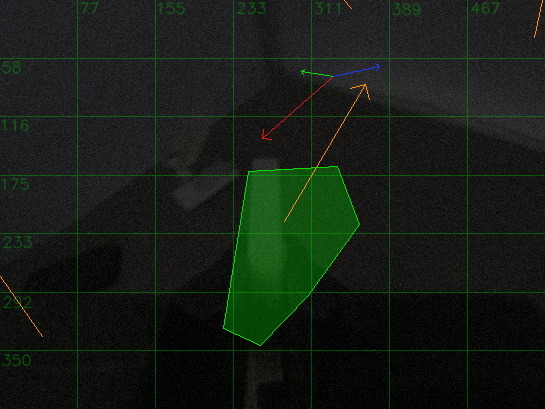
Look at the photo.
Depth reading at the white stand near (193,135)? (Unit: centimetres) Approximately 50.3 cm
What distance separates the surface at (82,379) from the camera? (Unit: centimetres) Approximately 2.9 cm
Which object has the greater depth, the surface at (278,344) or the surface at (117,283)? The surface at (117,283)
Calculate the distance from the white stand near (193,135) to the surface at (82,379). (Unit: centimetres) Approximately 49.9 cm
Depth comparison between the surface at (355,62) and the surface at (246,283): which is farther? The surface at (355,62)
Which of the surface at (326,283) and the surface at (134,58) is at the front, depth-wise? The surface at (326,283)
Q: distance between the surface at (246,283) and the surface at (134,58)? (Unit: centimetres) Approximately 64.2 cm
